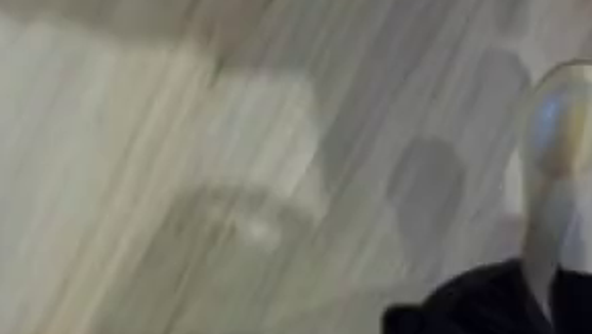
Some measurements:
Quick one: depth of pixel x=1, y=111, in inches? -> 9.8 in
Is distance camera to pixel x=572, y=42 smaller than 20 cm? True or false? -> false
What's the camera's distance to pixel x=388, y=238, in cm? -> 25.4 cm
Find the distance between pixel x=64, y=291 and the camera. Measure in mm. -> 256 mm
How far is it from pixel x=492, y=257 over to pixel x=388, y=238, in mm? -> 37 mm
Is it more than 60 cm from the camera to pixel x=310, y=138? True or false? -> false
